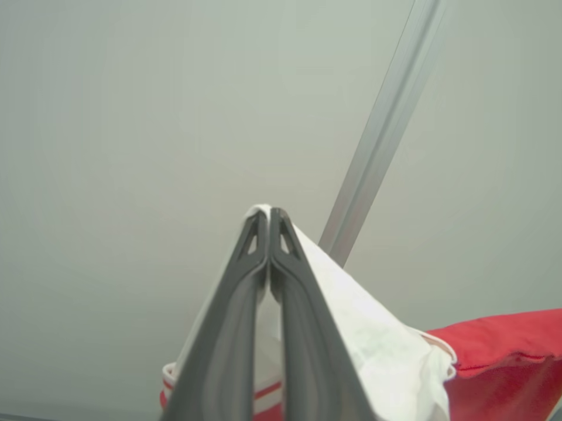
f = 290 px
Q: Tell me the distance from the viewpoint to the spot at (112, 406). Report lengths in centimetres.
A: around 55.5 centimetres
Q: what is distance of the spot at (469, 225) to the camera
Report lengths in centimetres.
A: around 59.3 centimetres
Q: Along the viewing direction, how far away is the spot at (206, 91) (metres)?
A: around 0.398 metres
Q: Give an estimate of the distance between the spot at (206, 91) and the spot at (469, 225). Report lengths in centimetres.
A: around 55.8 centimetres
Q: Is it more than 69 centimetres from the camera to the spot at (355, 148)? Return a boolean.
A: false
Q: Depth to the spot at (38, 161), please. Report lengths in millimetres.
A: around 378 millimetres
